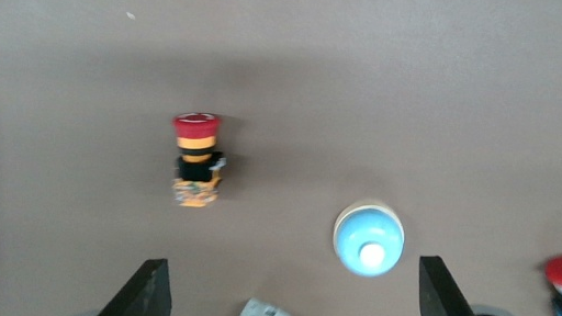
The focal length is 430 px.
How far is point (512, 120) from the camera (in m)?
0.377
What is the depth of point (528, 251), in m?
0.396
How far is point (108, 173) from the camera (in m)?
0.393
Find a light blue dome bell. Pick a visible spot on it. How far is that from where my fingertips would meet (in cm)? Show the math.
Where the fingertips would meet: pixel (293, 264), depth: about 16.4 cm
Light blue dome bell: pixel (369, 234), depth: about 36.6 cm
Ahead = object depth - fingertip depth = 36.6 - 16.4 = 20.2 cm
Right of the fingertips: about 5.2 cm
Down from the fingertips: about 4.7 cm
Straight-line distance = sqrt(ahead^2 + right^2 + down^2) = sqrt(20.2^2 + 5.2^2 + 4.7^2) = 21.4 cm
